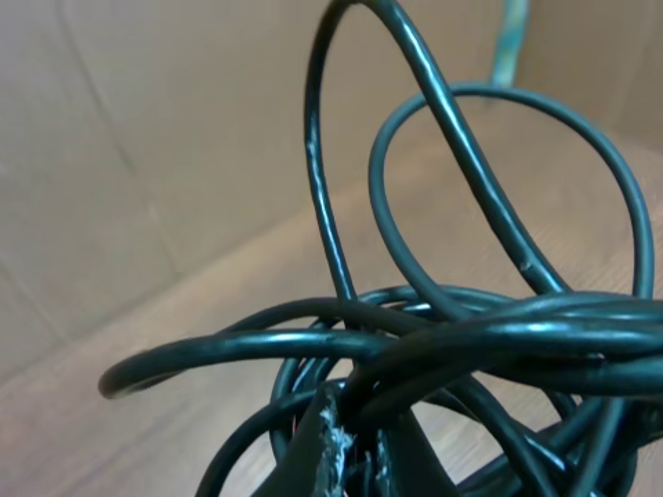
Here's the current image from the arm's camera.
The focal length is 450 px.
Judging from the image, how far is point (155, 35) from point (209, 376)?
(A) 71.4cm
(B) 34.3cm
B
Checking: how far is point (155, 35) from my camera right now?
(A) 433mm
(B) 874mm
A
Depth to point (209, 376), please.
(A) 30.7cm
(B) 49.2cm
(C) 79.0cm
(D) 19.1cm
B
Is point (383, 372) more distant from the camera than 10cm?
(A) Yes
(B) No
B
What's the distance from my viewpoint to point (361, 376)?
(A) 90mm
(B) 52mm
A
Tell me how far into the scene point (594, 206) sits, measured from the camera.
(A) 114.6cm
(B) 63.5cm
B
